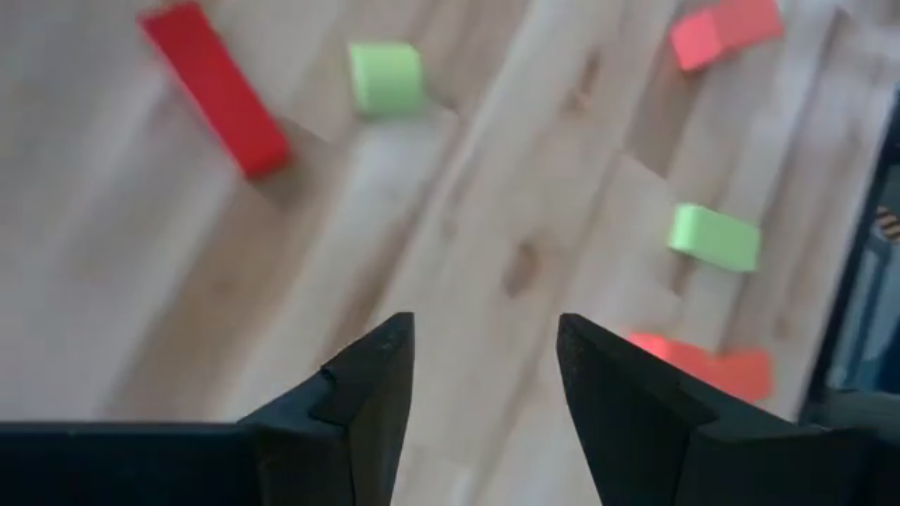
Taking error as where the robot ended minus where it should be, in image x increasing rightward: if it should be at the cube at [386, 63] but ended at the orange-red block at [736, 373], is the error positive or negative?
positive
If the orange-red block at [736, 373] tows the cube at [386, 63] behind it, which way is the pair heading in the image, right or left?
right
